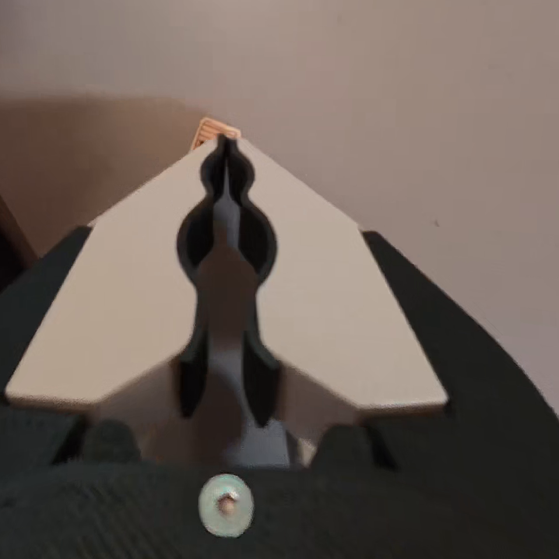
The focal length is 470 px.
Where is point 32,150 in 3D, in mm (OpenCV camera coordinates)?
(-93, -49, 161)

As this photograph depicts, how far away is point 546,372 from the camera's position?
0.498 feet

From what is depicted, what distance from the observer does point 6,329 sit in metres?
0.07

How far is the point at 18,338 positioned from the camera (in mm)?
72

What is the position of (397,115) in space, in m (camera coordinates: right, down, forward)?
(0.039, -0.056, 0.152)

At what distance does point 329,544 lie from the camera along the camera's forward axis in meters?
0.06

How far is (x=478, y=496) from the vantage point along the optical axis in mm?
64

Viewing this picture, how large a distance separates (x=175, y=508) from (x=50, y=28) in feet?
0.58

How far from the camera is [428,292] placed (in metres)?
0.09

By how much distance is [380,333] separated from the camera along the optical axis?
0.260ft

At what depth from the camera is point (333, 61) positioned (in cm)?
15.3

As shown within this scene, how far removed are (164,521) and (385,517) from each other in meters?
0.02

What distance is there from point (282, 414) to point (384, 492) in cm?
2.5

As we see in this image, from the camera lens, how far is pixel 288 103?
0.15 m

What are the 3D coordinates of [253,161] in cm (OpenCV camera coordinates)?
(-0.7, -3.1, 11.5)
